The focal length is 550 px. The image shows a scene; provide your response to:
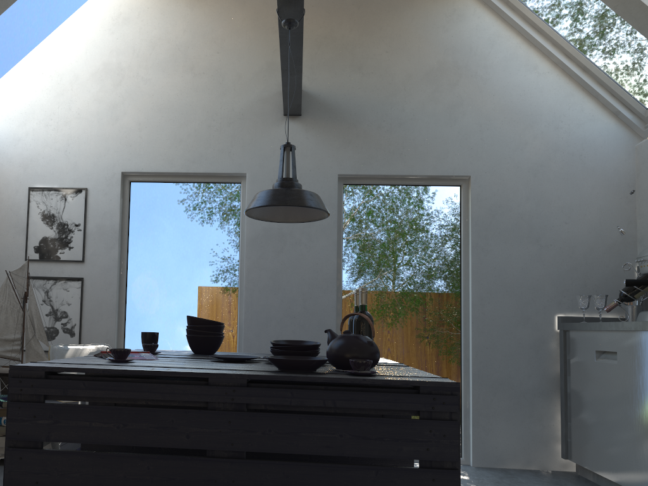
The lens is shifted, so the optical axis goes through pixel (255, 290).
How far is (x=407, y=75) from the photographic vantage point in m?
4.20

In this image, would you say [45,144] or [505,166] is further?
[45,144]

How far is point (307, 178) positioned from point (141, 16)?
185 centimetres

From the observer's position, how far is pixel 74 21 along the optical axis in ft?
14.5

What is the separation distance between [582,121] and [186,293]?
10.6 ft

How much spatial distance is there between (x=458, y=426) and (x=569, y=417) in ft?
8.62

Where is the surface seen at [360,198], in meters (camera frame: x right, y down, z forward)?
(0.81, -0.70, 4.24)

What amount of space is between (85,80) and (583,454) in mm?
4497

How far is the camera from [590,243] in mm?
4025

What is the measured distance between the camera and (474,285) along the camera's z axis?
406cm

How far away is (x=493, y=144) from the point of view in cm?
412

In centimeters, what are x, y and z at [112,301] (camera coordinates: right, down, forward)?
(-110, 9, 425)

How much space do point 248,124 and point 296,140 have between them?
0.39 metres

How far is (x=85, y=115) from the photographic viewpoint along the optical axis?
4.37m

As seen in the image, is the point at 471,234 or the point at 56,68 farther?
the point at 56,68

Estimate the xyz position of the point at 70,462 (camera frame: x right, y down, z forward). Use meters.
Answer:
(-0.62, 0.57, 1.84)

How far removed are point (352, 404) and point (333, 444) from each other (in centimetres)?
14

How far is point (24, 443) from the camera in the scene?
187cm

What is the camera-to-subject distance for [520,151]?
4.10 m

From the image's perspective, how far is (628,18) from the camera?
3276 millimetres
